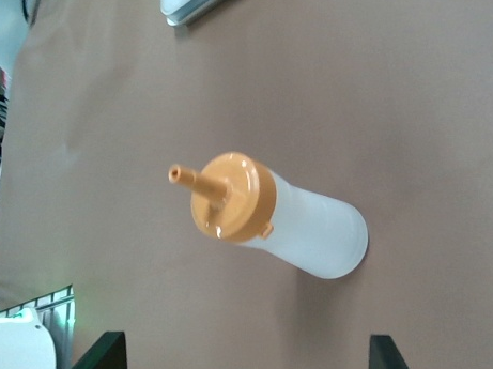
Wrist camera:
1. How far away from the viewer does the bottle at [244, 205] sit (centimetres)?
Approximately 23.3 cm.
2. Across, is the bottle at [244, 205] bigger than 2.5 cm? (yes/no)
yes
